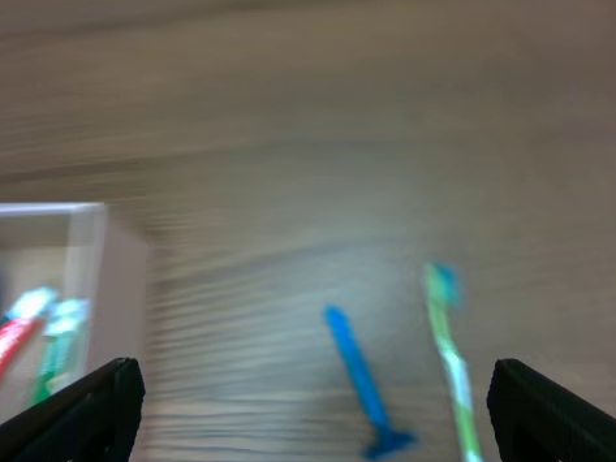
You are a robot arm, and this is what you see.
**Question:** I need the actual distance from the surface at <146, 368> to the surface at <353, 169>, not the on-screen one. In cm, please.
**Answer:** 24.2 centimeters.

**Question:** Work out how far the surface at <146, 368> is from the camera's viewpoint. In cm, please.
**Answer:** 34.1 centimeters.

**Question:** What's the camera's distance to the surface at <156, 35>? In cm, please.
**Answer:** 43.5 centimeters.

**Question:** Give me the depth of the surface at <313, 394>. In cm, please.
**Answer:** 32.7 centimeters.

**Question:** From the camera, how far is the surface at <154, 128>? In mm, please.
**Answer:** 404 millimeters.

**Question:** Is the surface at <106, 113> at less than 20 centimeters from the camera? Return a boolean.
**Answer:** False

